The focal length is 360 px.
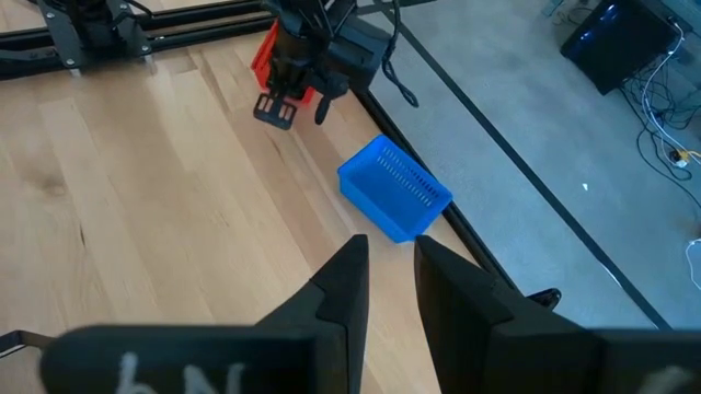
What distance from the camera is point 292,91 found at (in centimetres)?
48.6

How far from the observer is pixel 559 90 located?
2415 mm

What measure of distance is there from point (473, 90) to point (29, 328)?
224.8 centimetres

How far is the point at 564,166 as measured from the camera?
6.795ft

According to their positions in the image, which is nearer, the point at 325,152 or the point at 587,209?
the point at 325,152

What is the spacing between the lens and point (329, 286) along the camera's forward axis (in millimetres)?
74

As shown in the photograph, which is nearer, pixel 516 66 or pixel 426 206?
pixel 426 206

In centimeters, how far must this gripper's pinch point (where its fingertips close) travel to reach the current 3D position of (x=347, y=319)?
4.5

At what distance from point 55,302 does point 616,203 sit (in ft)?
8.202

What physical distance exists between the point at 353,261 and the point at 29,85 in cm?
67.5

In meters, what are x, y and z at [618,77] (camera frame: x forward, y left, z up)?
(2.426, -1.838, 0.823)

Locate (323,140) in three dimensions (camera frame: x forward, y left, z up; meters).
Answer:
(0.627, 0.047, 0.098)

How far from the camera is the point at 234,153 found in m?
0.567

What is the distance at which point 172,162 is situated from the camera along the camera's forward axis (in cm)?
53.3

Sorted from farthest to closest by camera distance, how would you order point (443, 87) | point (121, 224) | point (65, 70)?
point (443, 87) → point (65, 70) → point (121, 224)

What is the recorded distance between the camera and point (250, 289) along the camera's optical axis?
47.9 cm

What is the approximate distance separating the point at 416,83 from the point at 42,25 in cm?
177.9

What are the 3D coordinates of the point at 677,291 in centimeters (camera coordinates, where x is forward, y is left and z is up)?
(186.4, -172.3, -50.1)

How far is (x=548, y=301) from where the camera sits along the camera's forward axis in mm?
563

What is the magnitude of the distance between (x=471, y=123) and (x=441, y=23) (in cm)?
86.0

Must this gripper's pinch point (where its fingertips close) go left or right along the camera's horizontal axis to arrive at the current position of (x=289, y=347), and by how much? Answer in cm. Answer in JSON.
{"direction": "left", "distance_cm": 1.7}

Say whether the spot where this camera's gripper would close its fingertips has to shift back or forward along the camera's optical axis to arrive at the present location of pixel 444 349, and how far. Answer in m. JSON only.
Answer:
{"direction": "back", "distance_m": 0.029}

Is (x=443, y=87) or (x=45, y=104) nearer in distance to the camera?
(x=45, y=104)

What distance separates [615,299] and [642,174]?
979 millimetres

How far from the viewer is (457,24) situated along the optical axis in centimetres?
246.5

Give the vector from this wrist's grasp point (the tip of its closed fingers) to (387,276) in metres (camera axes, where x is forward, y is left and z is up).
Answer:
(0.434, -0.045, -0.102)

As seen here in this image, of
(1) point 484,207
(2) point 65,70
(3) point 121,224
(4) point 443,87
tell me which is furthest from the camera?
(4) point 443,87
